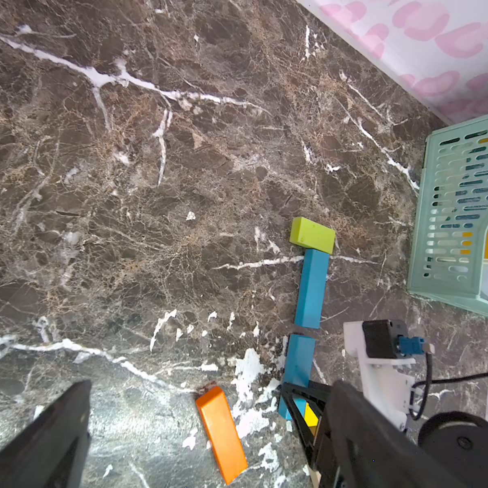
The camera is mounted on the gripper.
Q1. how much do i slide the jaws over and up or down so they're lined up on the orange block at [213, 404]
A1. Right by 0.00 metres, down by 0.18 metres

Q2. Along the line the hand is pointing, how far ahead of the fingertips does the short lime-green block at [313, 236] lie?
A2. 0.24 metres

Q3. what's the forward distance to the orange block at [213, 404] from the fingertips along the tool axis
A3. 0.12 metres

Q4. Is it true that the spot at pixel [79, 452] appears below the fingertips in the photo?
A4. Yes

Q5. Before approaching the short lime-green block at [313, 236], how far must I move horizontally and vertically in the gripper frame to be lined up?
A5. Right by 0.13 metres, down by 0.06 metres

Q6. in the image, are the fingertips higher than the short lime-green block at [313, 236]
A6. No

